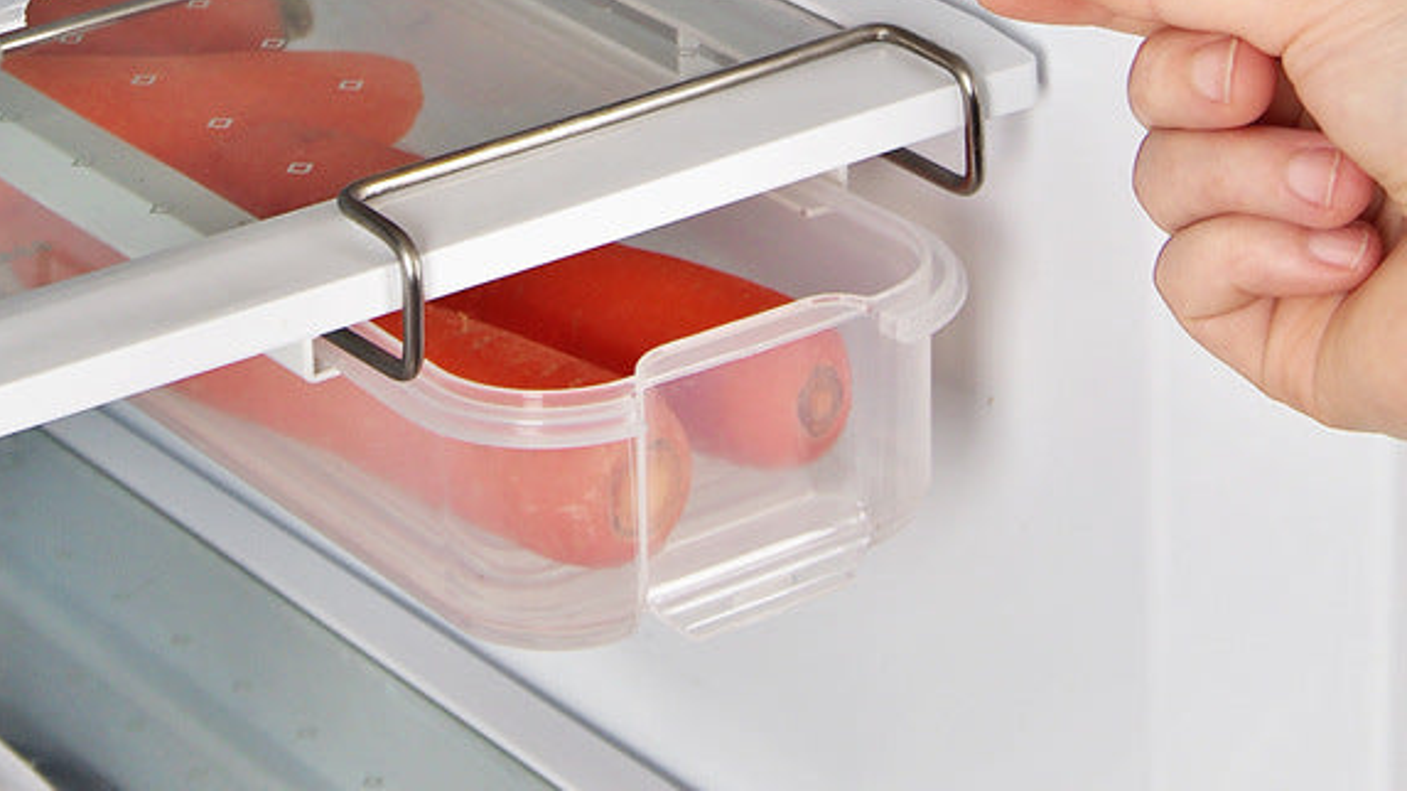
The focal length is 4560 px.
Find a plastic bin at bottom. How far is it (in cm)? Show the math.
Pixel: (624, 453)
Endpoints: (293, 512), (926, 379)
Apparent span = sqrt((926 - 293)^2 + (512 - 379)^2) = 647 px
Actual span: about 14.0 cm
Distance from the camera = focal length * actual span / apparent span = 4560 * 14.0 / 647 = 98.7 cm
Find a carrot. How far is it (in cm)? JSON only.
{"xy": [342, 413], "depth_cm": 101.1}
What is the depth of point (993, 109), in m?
1.001
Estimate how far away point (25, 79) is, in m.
1.019
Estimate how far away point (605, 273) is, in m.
1.023
